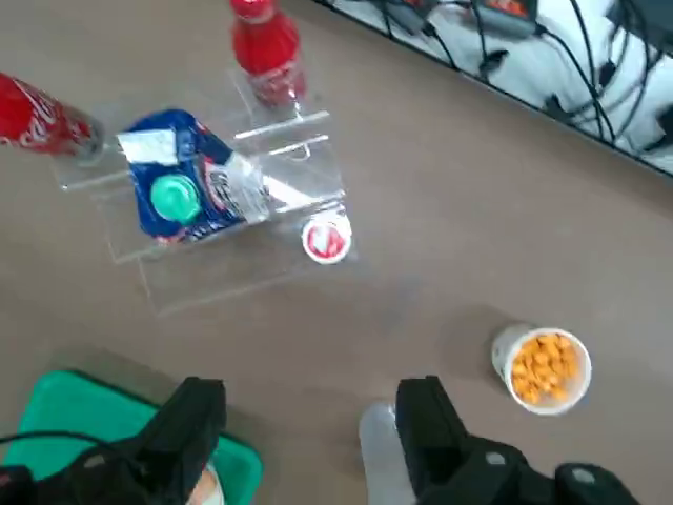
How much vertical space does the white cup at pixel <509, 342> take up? 2.7 in
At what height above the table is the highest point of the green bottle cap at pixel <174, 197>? 11.3 in
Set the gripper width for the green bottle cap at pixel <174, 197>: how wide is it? 1.3 in
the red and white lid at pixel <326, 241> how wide 2.2 in
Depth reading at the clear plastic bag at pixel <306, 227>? 18.3 in
